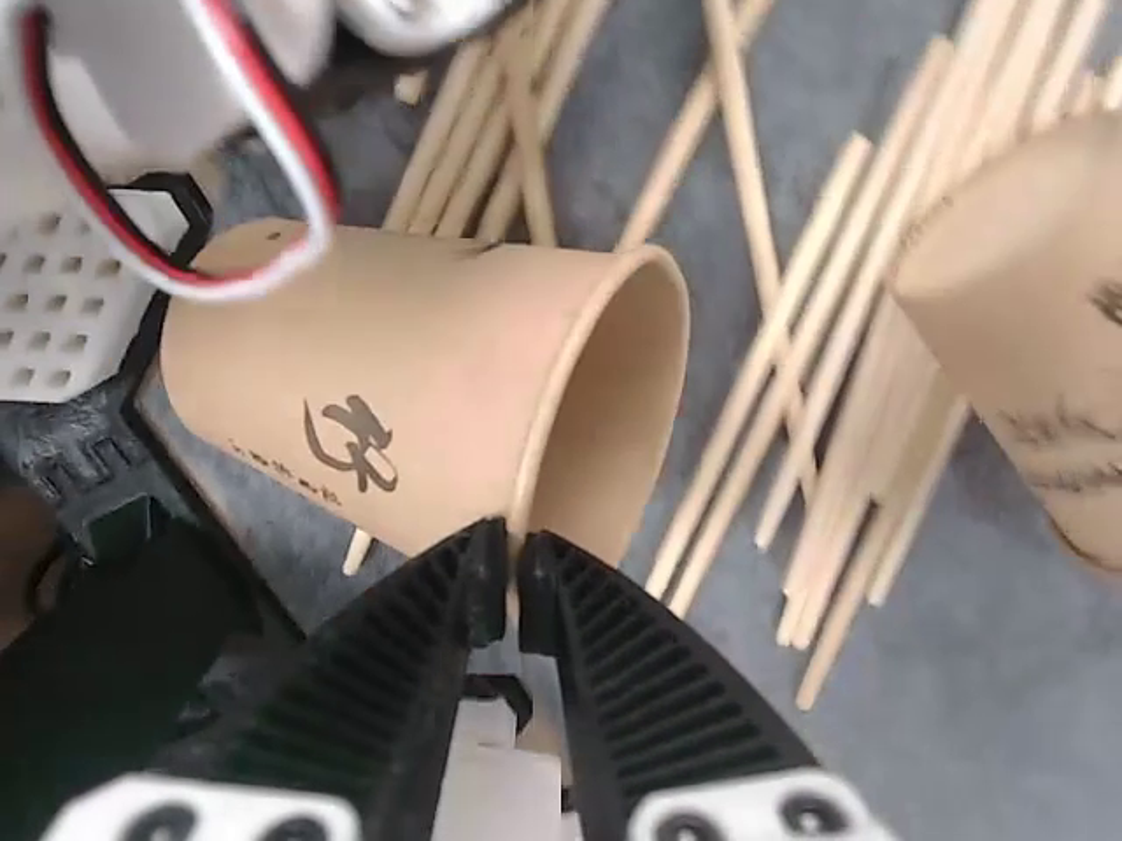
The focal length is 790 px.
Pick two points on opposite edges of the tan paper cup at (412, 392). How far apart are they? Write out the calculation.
Physical span ≈ 12.3 cm
Edge pixels: (163, 376), (676, 409)
Apparent span = √((676 − 163)² + (409 − 376)²) = 514 px
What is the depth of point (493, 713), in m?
0.250
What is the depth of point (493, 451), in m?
0.130
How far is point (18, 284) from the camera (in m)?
0.189
